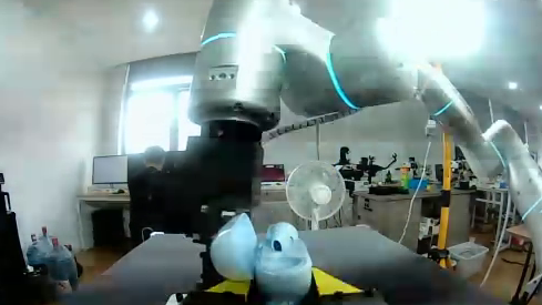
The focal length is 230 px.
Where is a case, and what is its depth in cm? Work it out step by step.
Pixel: (269, 264)
Endpoints: (255, 276), (312, 276)
Size in pixels = 312 − 255 = 57 px
Real size ≈ 2.4 cm
Distance from the camera = focal length × real size ÷ size in pixels = 230 × 2.4 ÷ 57 = 9.7 cm
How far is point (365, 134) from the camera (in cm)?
288.8
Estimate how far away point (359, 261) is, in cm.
44.9
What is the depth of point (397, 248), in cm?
49.5
